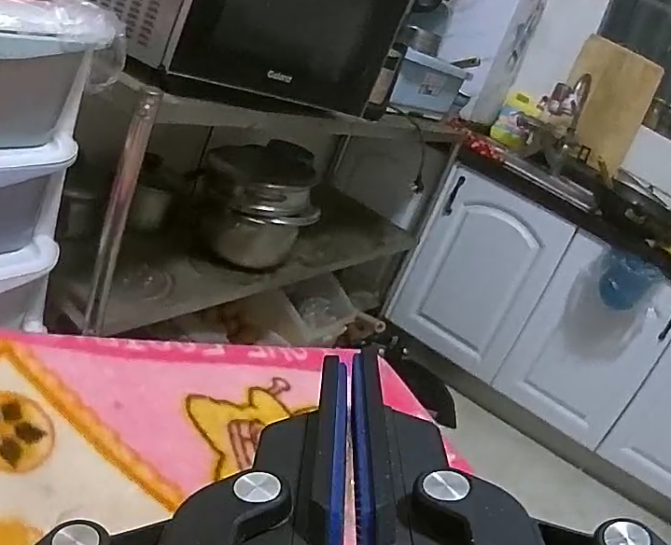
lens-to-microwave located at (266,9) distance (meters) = 0.74
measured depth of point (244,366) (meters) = 0.64
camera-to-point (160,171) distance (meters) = 1.12
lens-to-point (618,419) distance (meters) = 1.55
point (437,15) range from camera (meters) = 1.43
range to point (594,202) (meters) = 1.62
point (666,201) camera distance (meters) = 1.82
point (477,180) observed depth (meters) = 1.65
